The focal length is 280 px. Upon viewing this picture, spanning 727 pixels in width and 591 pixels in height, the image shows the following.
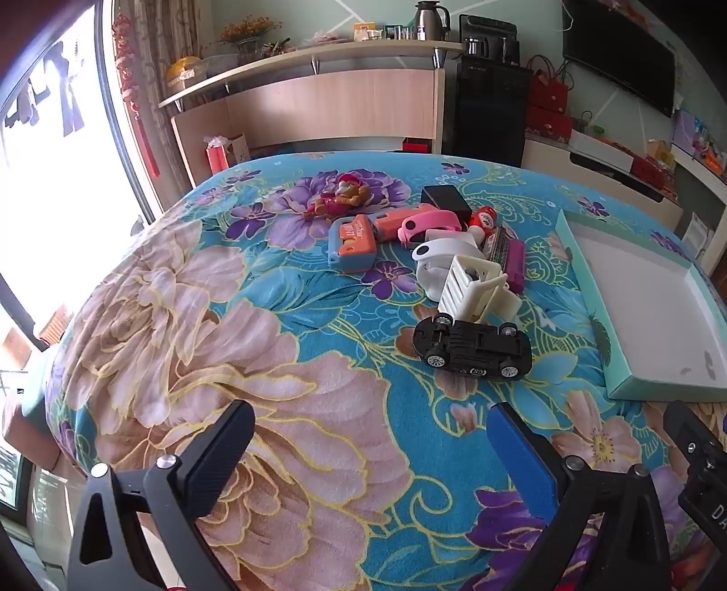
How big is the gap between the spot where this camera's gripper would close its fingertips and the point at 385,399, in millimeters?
33

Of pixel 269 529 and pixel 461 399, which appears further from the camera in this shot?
pixel 461 399

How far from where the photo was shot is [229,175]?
43.8 cm

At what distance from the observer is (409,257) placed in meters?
0.248

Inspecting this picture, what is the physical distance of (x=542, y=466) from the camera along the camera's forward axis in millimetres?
61

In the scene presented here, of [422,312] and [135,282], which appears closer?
[422,312]

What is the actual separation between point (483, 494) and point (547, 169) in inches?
58.88

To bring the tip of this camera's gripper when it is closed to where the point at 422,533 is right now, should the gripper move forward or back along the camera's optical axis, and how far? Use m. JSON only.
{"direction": "back", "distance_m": 0.021}

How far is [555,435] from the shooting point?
0.435ft

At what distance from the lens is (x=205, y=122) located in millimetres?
1027

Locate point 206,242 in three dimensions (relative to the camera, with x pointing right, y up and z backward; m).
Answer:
(-0.194, 0.094, -0.284)

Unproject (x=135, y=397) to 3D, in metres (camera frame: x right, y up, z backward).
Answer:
(-0.192, -0.063, -0.164)

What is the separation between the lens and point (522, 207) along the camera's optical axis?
0.312 metres

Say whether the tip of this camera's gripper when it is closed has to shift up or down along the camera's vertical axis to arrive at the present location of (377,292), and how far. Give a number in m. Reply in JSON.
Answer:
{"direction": "up", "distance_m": 0.056}

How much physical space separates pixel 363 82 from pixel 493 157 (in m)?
0.743

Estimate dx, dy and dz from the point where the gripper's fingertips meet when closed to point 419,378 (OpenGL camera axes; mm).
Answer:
(32, -1, -37)

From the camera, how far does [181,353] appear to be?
188mm

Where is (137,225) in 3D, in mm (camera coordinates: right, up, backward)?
(-1555, 639, -1313)

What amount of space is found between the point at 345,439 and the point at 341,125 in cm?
156.2

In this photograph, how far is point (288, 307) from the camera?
21.0cm

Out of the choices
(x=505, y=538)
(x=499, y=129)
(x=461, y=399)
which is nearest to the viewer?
(x=505, y=538)

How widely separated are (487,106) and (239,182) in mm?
1131

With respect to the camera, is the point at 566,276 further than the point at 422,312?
Yes

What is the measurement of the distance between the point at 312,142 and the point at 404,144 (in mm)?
610

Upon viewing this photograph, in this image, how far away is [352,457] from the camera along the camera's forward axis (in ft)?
0.455

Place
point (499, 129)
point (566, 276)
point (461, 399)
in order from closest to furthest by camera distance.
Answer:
1. point (461, 399)
2. point (566, 276)
3. point (499, 129)

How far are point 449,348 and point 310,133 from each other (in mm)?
1599
